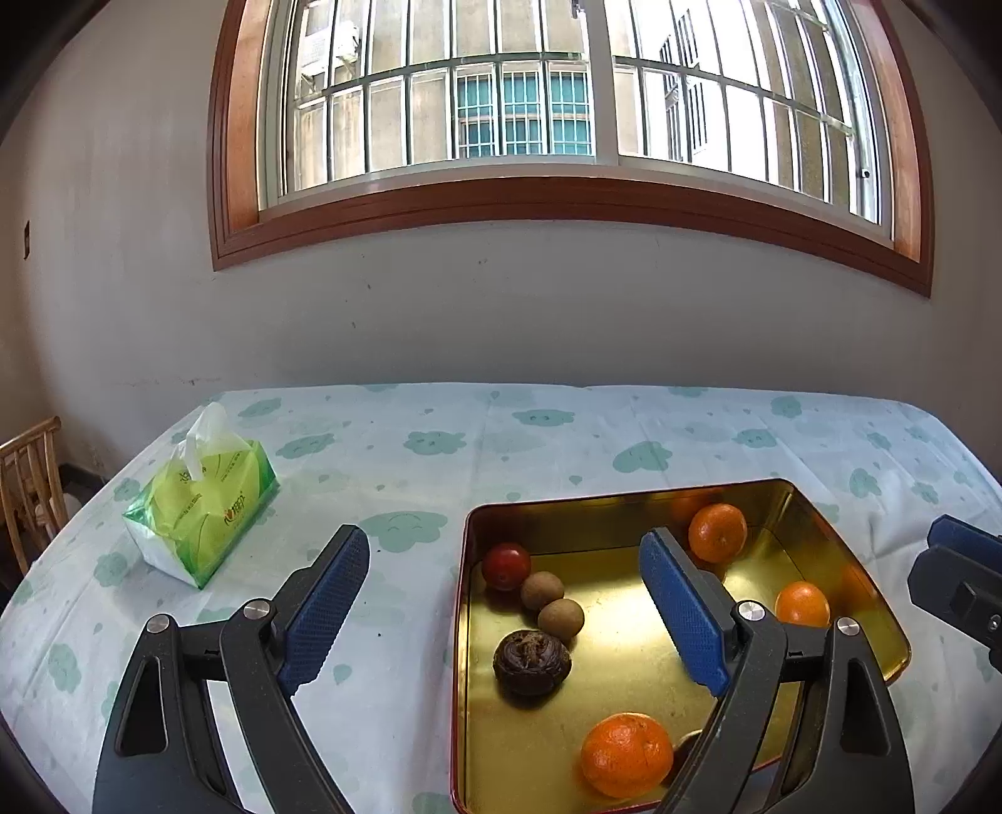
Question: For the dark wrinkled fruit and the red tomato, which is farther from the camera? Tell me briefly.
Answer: The red tomato is the more distant one.

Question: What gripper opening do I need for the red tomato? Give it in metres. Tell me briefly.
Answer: I'd say 0.030 meters.

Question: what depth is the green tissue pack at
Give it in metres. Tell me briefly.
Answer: Estimated at 0.223 meters.

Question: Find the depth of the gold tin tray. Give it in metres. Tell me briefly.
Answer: Roughly 0.231 meters from the viewpoint.

